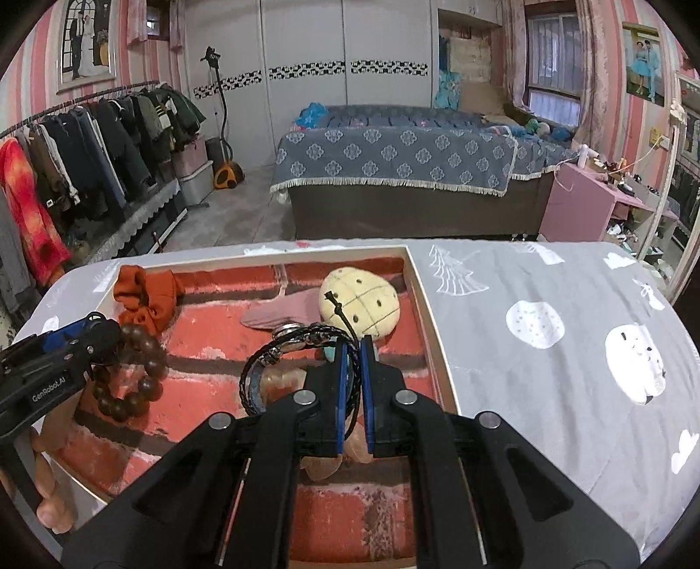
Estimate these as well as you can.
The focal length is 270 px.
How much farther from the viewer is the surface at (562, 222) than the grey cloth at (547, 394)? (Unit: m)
About 1.16 meters
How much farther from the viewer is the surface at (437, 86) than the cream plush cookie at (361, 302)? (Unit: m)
About 2.37 meters
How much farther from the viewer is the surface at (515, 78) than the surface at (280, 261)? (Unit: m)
About 1.77 meters
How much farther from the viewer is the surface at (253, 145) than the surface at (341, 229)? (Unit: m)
About 1.43 meters
